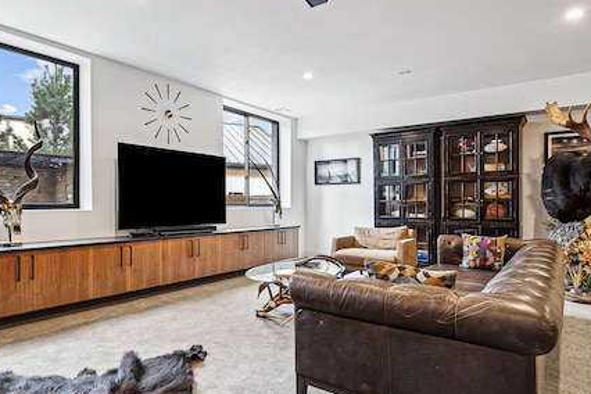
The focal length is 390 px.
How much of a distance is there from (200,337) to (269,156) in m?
4.79

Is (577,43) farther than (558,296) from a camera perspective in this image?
Yes

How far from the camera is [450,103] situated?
599 centimetres

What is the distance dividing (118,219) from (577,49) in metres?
5.36

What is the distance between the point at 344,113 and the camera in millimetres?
7011

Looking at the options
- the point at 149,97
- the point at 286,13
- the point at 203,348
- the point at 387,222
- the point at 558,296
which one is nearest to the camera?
the point at 558,296

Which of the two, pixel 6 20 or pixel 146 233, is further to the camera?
pixel 146 233

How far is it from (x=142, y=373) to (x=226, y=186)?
163 inches

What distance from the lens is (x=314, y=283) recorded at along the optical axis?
1965mm

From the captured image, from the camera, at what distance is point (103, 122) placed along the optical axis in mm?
4423

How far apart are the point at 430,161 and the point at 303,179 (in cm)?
258

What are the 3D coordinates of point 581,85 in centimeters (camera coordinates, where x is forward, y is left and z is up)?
(511, -356, 140)

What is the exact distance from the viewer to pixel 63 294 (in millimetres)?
3560

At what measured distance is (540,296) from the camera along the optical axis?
161cm

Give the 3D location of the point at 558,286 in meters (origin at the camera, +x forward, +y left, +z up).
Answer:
(2.08, -1.34, -0.46)

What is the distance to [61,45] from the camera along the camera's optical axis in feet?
13.1

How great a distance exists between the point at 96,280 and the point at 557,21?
5.03 metres

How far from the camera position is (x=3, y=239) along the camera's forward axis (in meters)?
3.58

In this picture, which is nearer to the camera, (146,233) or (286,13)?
(286,13)

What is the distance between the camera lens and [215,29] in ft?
12.1

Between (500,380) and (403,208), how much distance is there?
493 cm

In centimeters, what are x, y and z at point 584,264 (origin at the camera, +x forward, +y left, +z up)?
(457, -321, -75)

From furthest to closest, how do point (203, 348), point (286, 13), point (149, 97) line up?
point (149, 97) > point (286, 13) > point (203, 348)
